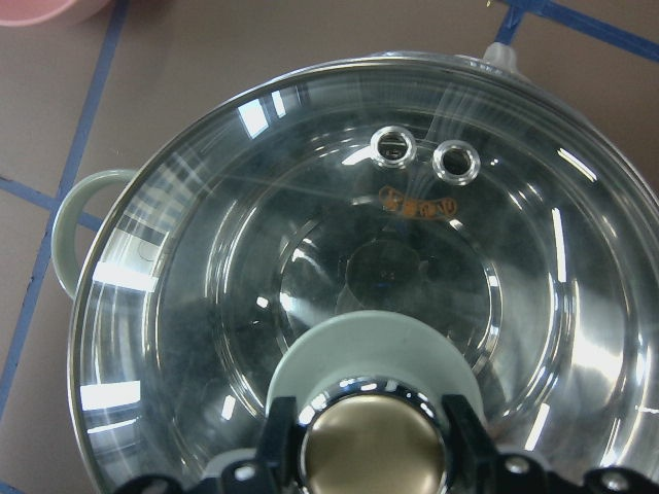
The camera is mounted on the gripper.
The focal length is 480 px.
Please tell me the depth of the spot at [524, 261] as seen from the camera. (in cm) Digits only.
24.3

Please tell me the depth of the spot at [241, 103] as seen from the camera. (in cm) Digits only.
18.7

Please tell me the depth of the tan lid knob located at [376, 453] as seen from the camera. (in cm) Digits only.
13.1

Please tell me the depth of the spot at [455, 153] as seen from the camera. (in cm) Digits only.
22.5

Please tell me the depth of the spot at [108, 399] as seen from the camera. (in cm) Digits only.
19.8

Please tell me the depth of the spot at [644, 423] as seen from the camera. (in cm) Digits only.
18.5

